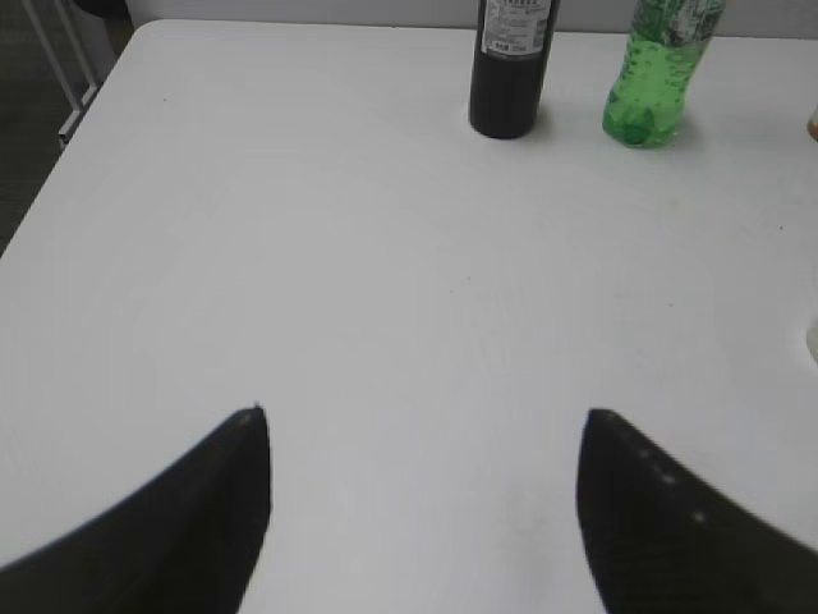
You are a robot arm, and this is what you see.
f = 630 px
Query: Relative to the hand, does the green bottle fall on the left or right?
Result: right
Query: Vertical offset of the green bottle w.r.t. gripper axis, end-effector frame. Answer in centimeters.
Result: up: 8.1 cm
